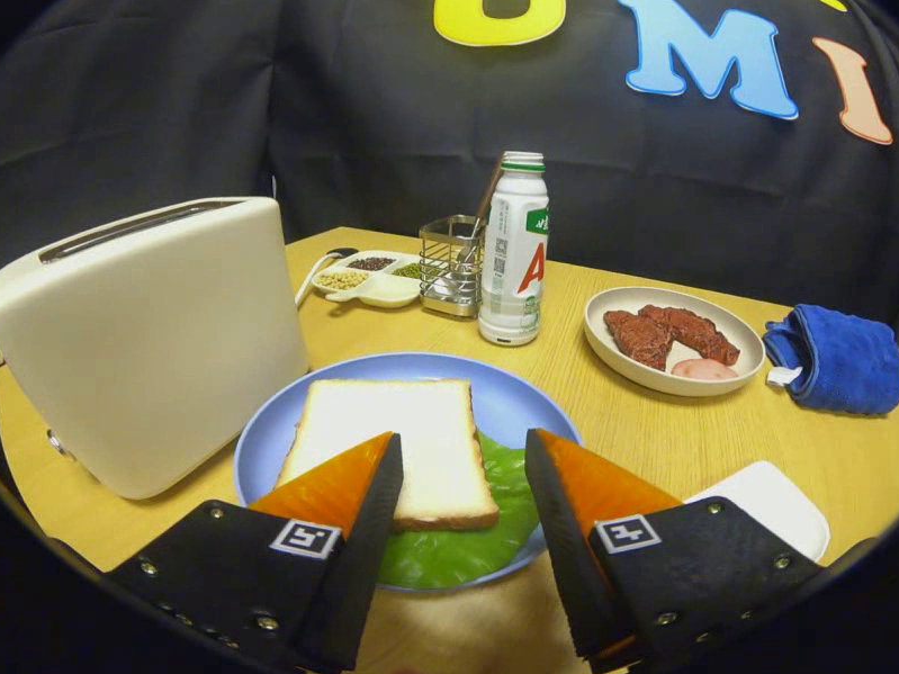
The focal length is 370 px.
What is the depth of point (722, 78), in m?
0.409
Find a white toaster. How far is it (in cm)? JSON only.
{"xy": [188, 349], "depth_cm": 15.6}
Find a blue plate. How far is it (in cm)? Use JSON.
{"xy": [513, 409], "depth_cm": 24.4}
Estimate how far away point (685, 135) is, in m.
0.484
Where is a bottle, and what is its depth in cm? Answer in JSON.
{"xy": [513, 268], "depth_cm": 31.9}
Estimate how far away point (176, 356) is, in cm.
14.8
